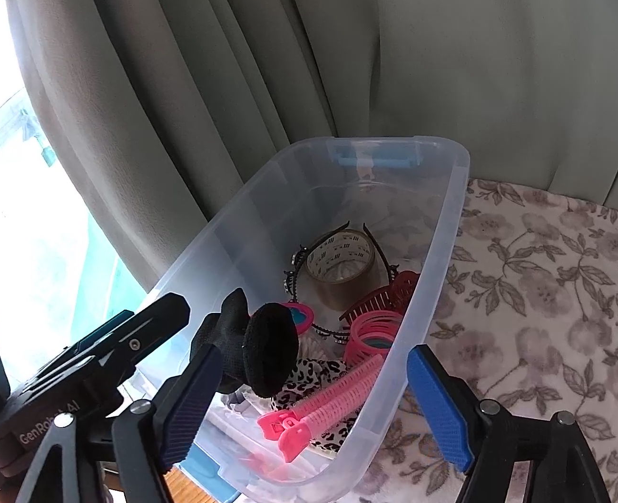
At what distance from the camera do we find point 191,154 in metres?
0.256

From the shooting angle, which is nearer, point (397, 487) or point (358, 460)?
point (358, 460)

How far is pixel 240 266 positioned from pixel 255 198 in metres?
0.072

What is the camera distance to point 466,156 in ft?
0.699

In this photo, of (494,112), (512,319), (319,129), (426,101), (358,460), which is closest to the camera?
(358,460)

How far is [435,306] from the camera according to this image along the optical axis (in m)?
0.137

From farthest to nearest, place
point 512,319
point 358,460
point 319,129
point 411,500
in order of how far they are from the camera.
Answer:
point 319,129
point 512,319
point 411,500
point 358,460

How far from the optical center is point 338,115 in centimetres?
44.5

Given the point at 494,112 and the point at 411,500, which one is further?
the point at 494,112

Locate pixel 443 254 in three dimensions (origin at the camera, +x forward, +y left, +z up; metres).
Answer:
(0.156, -0.077, -0.001)

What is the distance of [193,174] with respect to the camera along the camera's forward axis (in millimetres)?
267

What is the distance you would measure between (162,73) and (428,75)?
32.0 cm

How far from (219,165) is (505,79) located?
1.192ft

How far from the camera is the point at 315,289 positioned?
0.343m

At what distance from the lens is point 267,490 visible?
9.5cm

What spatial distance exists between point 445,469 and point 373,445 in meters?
0.166

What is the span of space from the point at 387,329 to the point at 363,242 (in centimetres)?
12.3

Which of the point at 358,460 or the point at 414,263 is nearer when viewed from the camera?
the point at 358,460

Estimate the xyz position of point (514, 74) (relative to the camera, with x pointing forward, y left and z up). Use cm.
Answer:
(24.9, -25.6, 22.8)

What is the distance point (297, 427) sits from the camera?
156 millimetres

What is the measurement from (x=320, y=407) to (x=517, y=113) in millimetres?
416

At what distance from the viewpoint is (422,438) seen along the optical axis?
21.2cm

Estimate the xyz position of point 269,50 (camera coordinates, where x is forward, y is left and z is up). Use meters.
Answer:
(0.346, 0.056, 0.290)
